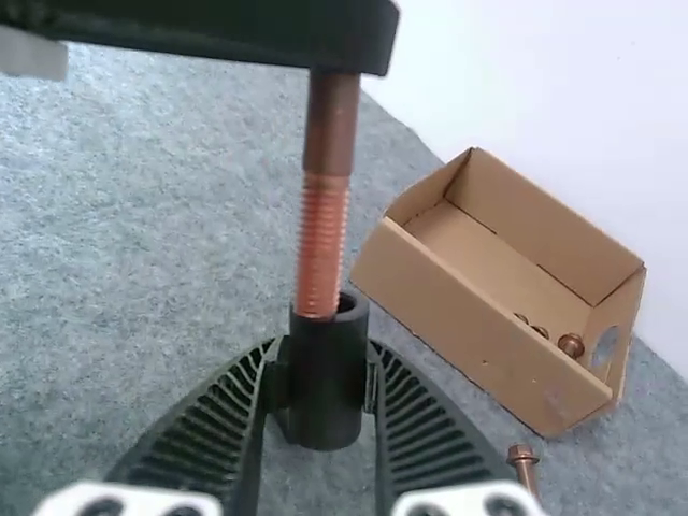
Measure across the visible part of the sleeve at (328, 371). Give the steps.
Physical span ≈ 2.5 cm
Endpoints: (266, 368), (365, 373)
Span in pixels = sqrt((365 - 266)^2 + (373 - 368)^2) = 99 px
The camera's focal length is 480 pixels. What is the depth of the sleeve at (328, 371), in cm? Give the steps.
Depth = focal length * physical span / span in pixels = 480 * 2.5 / 99 = 12.1 cm
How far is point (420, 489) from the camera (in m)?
0.080
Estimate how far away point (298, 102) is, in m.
0.527
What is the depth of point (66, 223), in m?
0.318
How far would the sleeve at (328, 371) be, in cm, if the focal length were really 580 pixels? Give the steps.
Depth = focal length * physical span / span in pixels = 580 * 2.5 / 99 = 14.6 cm
